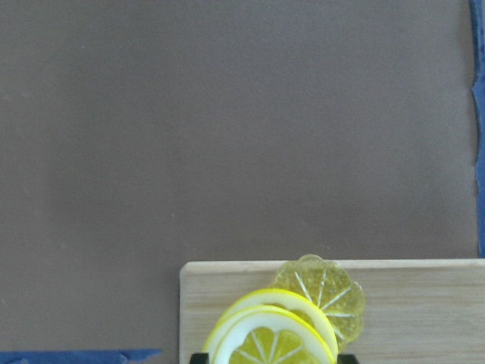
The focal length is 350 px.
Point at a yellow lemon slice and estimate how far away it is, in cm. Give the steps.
Position in the image: (315, 278)
Edge pixels: (290, 261), (361, 330)
Size in the image = sqrt((361 - 290)^2 + (330 - 261)^2) = 99 px
Actual size ≈ 4.7 cm
Distance = focal length * actual size / size in the image = 350 * 4.7 / 99 = 16.6 cm
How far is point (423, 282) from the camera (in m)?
0.173
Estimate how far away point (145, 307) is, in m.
0.186
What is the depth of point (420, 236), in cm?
19.0
